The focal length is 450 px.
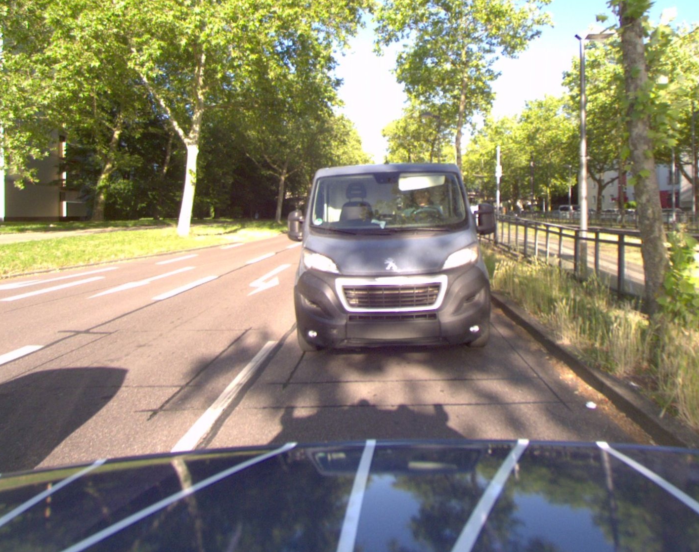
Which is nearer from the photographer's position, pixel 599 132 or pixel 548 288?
pixel 548 288

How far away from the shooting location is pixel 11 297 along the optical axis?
1016 centimetres

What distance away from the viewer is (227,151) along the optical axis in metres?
52.8

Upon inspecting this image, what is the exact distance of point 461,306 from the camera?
4180 millimetres

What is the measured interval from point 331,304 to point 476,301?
1381mm

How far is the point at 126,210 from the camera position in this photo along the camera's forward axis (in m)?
36.3

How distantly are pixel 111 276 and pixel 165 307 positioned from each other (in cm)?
547

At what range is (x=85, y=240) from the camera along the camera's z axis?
18478 millimetres

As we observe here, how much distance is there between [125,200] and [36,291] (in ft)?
92.2

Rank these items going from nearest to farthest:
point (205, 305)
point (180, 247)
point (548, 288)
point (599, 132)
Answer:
point (548, 288) → point (205, 305) → point (180, 247) → point (599, 132)

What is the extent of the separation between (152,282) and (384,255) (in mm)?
9048

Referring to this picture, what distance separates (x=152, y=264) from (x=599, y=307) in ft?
45.8

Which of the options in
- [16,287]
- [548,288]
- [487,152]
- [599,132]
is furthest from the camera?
[487,152]

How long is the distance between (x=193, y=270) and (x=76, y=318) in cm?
586

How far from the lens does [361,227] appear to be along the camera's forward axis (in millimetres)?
6164

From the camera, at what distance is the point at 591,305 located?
6.32 metres

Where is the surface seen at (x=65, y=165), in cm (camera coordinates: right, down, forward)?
(-2287, -893, 3641)

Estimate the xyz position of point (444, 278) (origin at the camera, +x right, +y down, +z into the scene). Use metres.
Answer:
(0.93, 0.02, 4.39)

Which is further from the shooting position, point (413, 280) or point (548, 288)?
point (548, 288)

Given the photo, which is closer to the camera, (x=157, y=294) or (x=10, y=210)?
(x=157, y=294)

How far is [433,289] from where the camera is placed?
4202 mm

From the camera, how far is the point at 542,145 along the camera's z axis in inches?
1562

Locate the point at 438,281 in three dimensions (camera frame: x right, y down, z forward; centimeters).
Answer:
(83, 5, 423)
